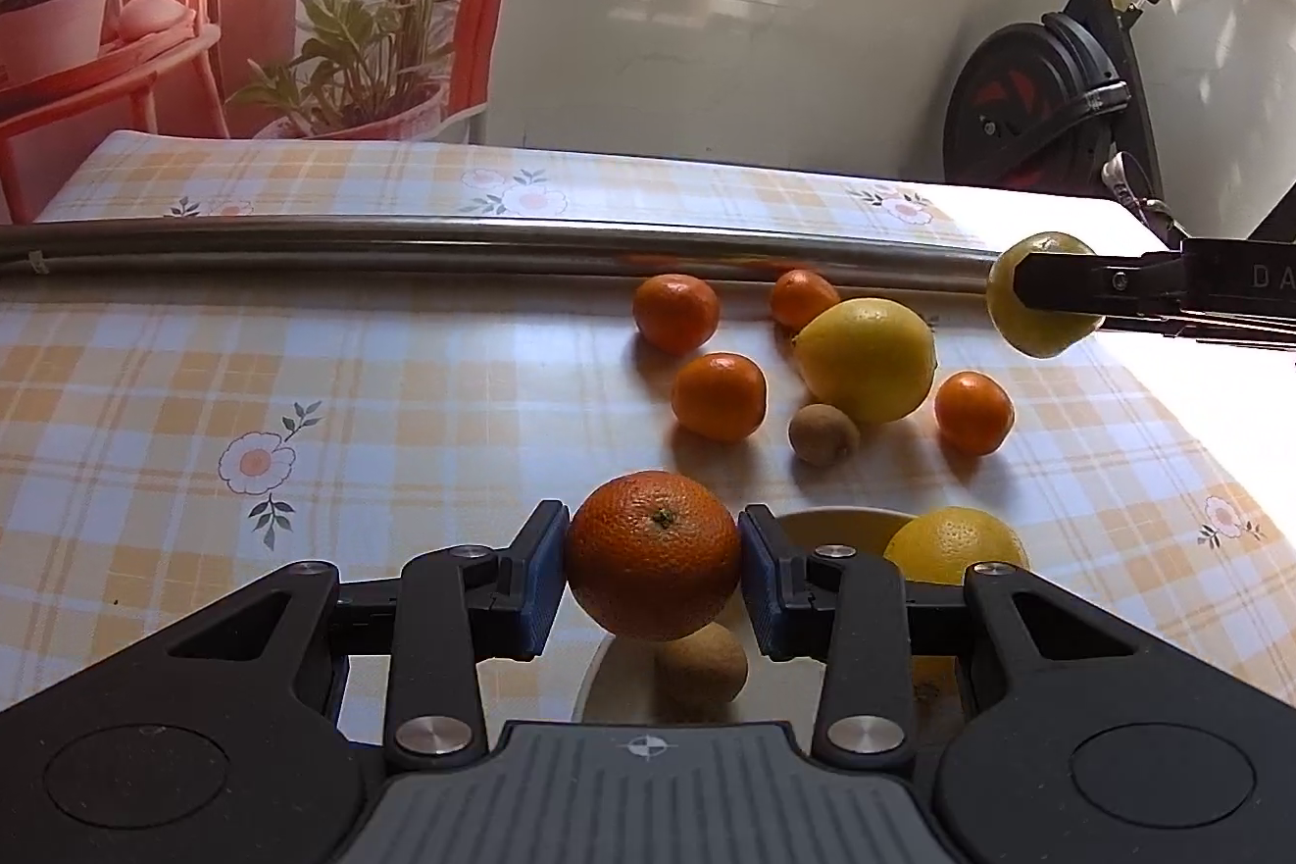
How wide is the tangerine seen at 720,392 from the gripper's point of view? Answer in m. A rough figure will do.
0.04 meters
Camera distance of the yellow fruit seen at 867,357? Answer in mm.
299 millimeters
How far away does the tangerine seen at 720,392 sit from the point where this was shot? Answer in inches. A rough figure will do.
11 inches
